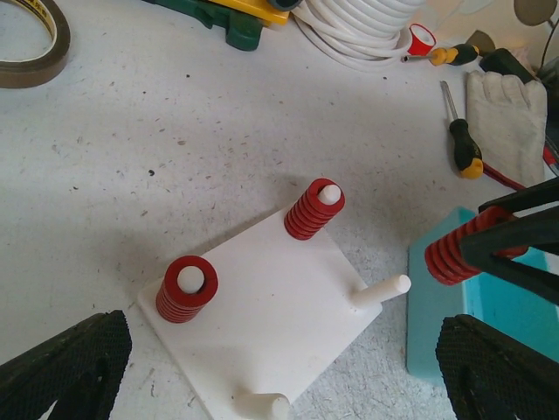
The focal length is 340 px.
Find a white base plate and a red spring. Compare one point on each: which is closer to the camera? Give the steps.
White base plate: pixel (280, 318), depth ≈ 25.6 cm
Red spring: pixel (177, 306), depth ≈ 18.5 cm
Compare the depths: 18.5 < 25.6
Answer: red spring
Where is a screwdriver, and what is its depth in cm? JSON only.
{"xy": [468, 161], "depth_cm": 43.4}
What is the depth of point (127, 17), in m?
0.350
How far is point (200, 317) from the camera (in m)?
0.232
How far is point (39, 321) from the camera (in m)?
0.208
